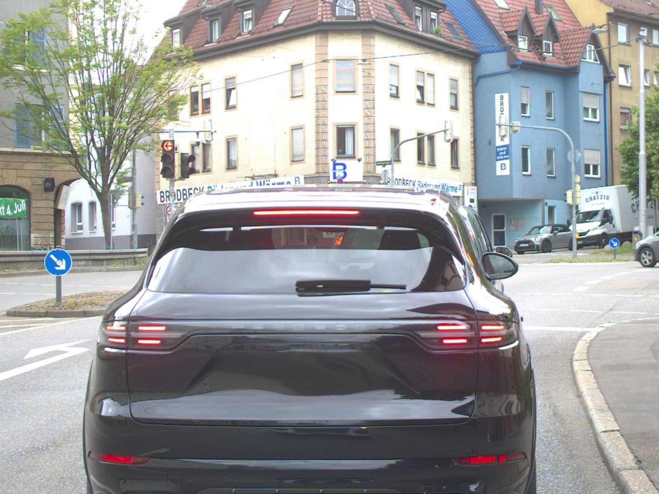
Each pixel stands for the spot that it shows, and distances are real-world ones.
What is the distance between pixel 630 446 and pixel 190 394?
3968mm

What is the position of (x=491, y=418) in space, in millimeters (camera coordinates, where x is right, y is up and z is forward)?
(631, -660, 5481)

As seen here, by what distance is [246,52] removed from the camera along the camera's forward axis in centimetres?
7488

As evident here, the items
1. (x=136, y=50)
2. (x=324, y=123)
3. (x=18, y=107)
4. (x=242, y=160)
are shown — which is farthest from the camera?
(x=242, y=160)

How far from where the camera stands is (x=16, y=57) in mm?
51443

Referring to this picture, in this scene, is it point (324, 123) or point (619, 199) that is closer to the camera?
point (324, 123)

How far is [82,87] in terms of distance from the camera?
58205 mm

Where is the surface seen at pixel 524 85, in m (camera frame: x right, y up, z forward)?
(10.77, 8.87, 77.69)

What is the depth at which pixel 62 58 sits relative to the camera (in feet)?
172

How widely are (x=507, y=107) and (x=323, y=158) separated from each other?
13767mm

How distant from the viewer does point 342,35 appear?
6902cm

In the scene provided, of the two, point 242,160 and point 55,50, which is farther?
point 242,160

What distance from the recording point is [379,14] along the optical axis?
69.1m

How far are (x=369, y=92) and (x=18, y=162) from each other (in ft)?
64.2

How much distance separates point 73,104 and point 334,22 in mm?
15953

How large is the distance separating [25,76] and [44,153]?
10.3 feet

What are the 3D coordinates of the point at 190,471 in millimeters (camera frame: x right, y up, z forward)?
(-553, -883, 5600)

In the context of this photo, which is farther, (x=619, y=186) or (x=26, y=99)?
(x=619, y=186)

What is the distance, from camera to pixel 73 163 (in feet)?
190

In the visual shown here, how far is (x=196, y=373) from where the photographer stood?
18.5 feet

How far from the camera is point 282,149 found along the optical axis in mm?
72256

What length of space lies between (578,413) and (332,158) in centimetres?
5855

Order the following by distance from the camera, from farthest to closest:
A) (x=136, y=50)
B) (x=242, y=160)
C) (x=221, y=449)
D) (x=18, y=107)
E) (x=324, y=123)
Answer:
1. (x=242, y=160)
2. (x=324, y=123)
3. (x=18, y=107)
4. (x=136, y=50)
5. (x=221, y=449)
